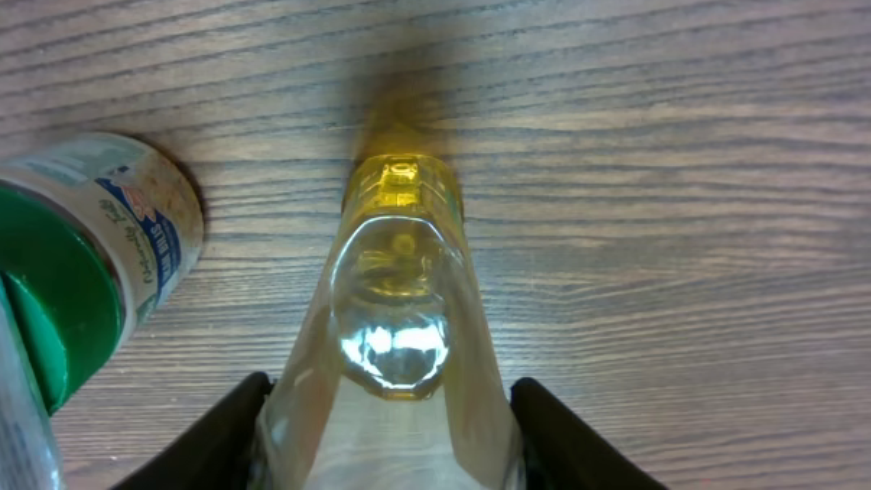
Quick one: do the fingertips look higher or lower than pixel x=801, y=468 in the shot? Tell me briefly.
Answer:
In the shot, the fingertips appear higher than pixel x=801, y=468.
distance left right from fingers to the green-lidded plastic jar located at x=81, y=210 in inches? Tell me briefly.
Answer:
Probably 3 in left.
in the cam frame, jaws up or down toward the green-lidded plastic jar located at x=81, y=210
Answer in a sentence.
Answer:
Shift up.
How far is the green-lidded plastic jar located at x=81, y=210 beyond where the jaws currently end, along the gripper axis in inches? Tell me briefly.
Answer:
Approximately 2 in.
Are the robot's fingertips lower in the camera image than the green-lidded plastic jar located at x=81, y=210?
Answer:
Yes.
